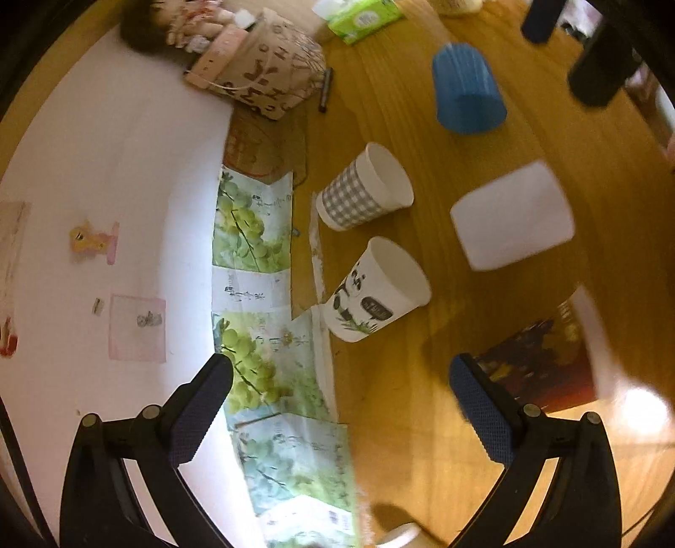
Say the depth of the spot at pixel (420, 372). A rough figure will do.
Roughly 0.24 m

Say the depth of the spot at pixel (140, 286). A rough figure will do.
Roughly 0.23 m

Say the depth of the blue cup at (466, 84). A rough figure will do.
Roughly 0.16 m

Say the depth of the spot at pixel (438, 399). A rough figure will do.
Roughly 0.22 m

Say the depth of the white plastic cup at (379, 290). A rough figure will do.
Roughly 0.20 m

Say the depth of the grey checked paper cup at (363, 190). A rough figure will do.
Roughly 0.22 m

